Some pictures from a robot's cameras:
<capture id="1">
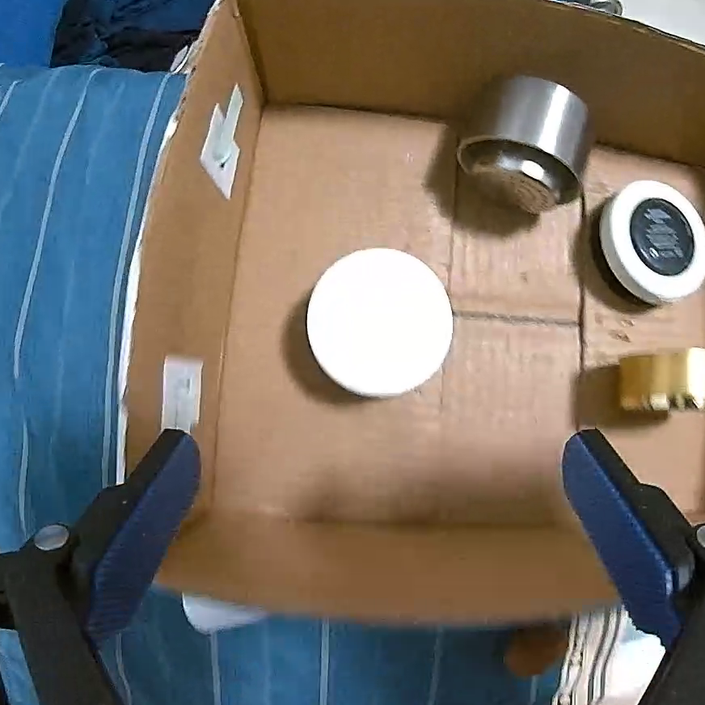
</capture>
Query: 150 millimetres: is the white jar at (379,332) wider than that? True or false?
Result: false
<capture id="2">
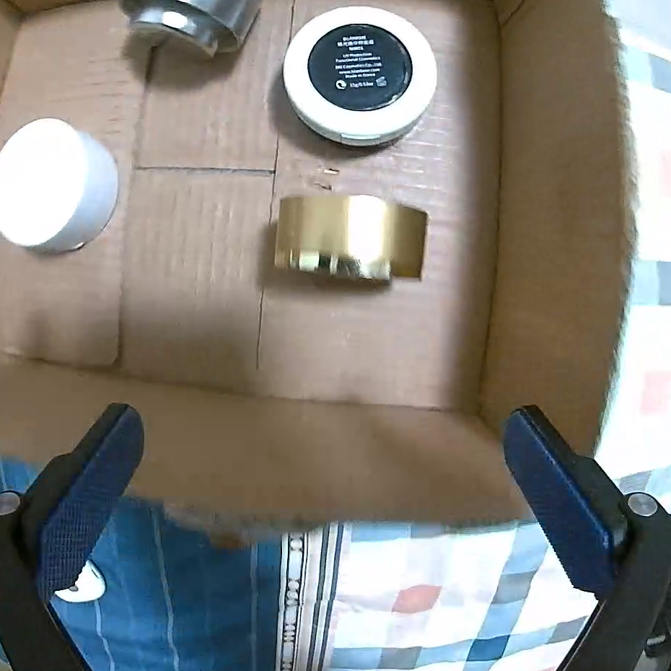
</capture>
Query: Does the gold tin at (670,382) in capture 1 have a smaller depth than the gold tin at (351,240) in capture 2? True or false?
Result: false
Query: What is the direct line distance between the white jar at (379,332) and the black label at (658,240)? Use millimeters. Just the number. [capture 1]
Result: 168
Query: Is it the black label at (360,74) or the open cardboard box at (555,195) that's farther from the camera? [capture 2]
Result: black label
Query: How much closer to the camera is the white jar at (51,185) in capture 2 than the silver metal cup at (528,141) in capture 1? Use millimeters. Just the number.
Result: 32
